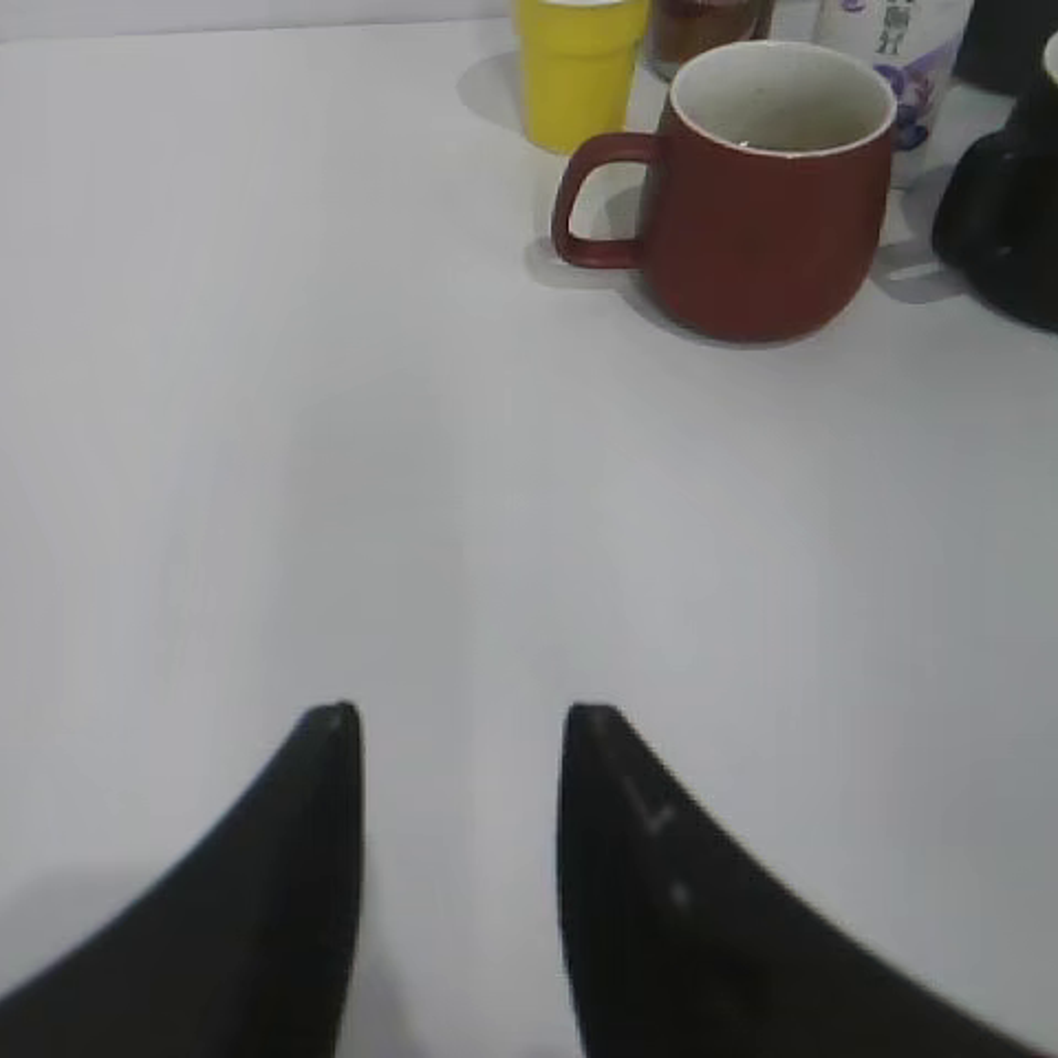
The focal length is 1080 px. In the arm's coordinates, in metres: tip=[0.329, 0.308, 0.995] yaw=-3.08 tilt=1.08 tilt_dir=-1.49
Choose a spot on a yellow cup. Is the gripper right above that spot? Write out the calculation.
Yellow cup: at (576, 42)
Where the gripper would land: below the picture
Gap right in the picture ≈ 0.052 m
Gap up in the picture ≈ 0.395 m
Picture right, in the arm's axes = (cos(yaw), sin(yaw)) = (cos(-3.08), sin(-3.08)) = (-0.998, -0.062)
Picture up, in the arm's axes = (-sin(yaw), cos(yaw)) = (0.062, -0.998)
Move = gap right * picture right + gap up * picture up = 0.052 * (-0.998, -0.062) + 0.395 * (0.062, -0.998) = (-0.027, -0.397) m
New position = tip + move = (0.329, 0.308) + (-0.027, -0.397) = (0.302, -0.089) m
Length of the move = sqrt((-0.027)^2 + (-0.397)^2) = 0.398 m
Lined up (within 0.02 m)? 0.398 >= 0.02, so no
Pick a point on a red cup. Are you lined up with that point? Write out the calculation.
Red cup: at (768, 159)
Where the gripper would land: below the picture
Gap right in the picture ≈ 0.103 m
Gap up in the picture ≈ 0.264 m
Picture right, in the arm's axes = (cos(yaw), sin(yaw)) = (cos(-3.08), sin(-3.08)) = (-0.998, -0.062)
Picture up, in the arm's axes = (-sin(yaw), cos(yaw)) = (0.062, -0.998)
Move = gap right * picture right + gap up * picture up = 0.103 * (-0.998, -0.062) + 0.264 * (0.062, -0.998) = (-0.086, -0.270) m
New position = tip + move = (0.329, 0.308) + (-0.086, -0.270) = (0.243, 0.038) m
Length of the move = sqrt((-0.086)^2 + (-0.270)^2) = 0.283 m
Lined up (within 0.02 m)? 0.283 >= 0.02, so no
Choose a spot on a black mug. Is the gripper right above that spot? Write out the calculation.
Black mug: at (1037, 219)
Where the gripper would land: below the picture
Gap right in the picture ≈ 0.206 m
Gap up in the picture ≈ 0.277 m
Picture right, in the arm's axes = (cos(yaw), sin(yaw)) = (cos(-3.08), sin(-3.08)) = (-0.998, -0.062)
Picture up, in the arm's axes = (-sin(yaw), cos(yaw)) = (0.062, -0.998)
Move = gap right * picture right + gap up * picture up = 0.206 * (-0.998, -0.062) + 0.277 * (0.062, -0.998) = (-0.188, -0.289) m
New position = tip + move = (0.329, 0.308) + (-0.188, -0.289) = (0.141, 0.019) m
Length of the move = sqrt((-0.188)^2 + (-0.289)^2) = 0.345 m
Lined up (within 0.02 m)? 0.345 >= 0.02, so no
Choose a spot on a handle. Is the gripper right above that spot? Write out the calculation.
Handle: at (968, 232)
Where the gripper would land: below the picture
Gap right in the picture ≈ 0.184 m
Gap up in the picture ≈ 0.277 m
Picture right, in the arm's axes = (cos(yaw), sin(yaw)) = (cos(-3.08), sin(-3.08)) = (-0.998, -0.062)
Picture up, in the arm's axes = (-sin(yaw), cos(yaw)) = (0.062, -0.998)
Move = gap right * picture right + gap up * picture up = 0.184 * (-0.998, -0.062) + 0.277 * (0.062, -0.998) = (-0.166, -0.288) m
New position = tip + move = (0.329, 0.308) + (-0.166, -0.288) = (0.163, 0.020) m
Length of the move = sqrt((-0.166)^2 + (-0.288)^2) = 0.332 m
Lined up (within 0.02 m)? 0.332 >= 0.02, so no
